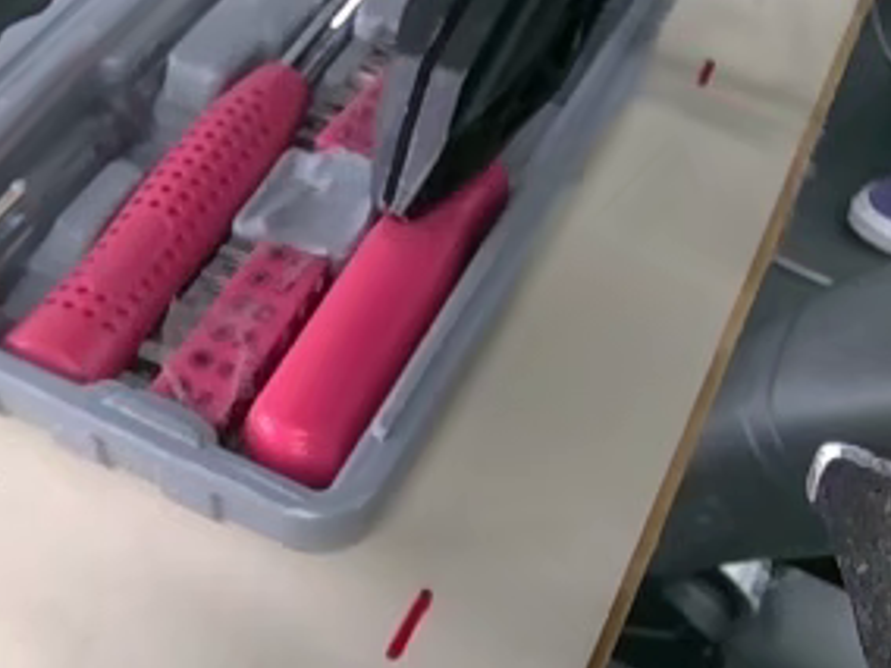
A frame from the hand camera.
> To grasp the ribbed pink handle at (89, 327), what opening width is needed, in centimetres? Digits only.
2.0
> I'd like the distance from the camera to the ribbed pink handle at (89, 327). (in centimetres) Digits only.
23.7
